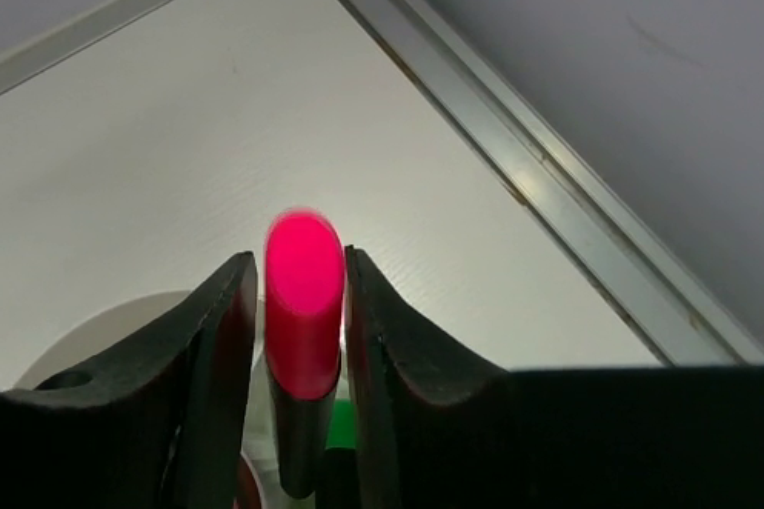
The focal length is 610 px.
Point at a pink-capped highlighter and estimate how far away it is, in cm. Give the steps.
Pixel: (305, 256)
Edge pixels: (266, 353), (338, 353)
Size in pixels = 338 - 266 = 72 px
Actual size ~ 1.5 cm
Distance from the camera = focal length * actual size / size in pixels = 610 * 1.5 / 72 = 12.7 cm
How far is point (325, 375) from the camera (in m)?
0.128
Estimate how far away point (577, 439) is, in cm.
3.2
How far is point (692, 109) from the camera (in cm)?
28.1
